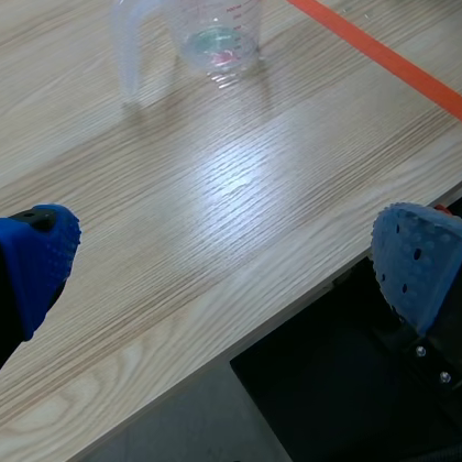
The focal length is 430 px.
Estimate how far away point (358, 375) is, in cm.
44.7
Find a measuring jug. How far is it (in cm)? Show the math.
Location: (208, 0)
Endpoints: (112, 14), (260, 14)
Apparent span = 260 - 112 = 148 px
Actual span: about 11.4 cm
Depth = focal length * actual span / apparent span = 430 * 11.4 / 148 = 33.1 cm
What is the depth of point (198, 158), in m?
0.330
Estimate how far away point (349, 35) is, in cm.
37.6
